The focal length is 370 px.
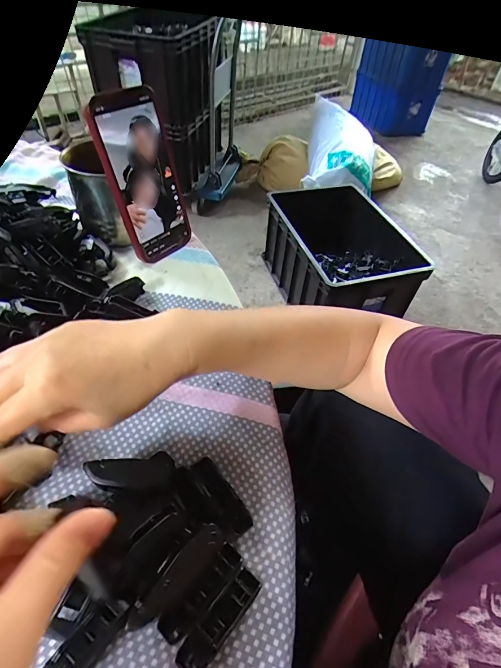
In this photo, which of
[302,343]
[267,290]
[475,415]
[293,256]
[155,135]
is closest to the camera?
[475,415]

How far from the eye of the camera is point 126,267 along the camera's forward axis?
16.38 inches

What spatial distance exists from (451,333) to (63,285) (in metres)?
0.333

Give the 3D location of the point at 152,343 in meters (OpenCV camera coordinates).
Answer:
(-0.061, 0.006, 0.231)

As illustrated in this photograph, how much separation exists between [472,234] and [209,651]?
2.537m

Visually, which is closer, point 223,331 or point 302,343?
point 223,331

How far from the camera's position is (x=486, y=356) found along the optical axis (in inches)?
9.81

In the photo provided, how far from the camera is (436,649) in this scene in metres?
0.236

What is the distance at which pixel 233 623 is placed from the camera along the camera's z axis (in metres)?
0.205

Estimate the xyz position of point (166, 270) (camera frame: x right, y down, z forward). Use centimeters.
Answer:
(-9.3, -7.1, 41.1)

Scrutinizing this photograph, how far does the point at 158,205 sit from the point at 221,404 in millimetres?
238

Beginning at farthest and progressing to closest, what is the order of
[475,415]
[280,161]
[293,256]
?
[280,161]
[293,256]
[475,415]

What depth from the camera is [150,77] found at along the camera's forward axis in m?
1.555

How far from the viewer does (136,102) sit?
0.357 metres

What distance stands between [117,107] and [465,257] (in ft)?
6.751

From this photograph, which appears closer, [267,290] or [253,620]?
[253,620]

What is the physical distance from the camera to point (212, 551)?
0.731ft

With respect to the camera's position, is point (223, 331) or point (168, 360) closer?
point (168, 360)

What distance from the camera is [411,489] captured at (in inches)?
14.63

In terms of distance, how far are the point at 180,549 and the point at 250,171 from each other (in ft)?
7.426

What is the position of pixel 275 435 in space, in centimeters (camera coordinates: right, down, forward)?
(1.9, 8.0, 29.3)

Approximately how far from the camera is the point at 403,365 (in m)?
0.282

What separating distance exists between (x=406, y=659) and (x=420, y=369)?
0.211 metres
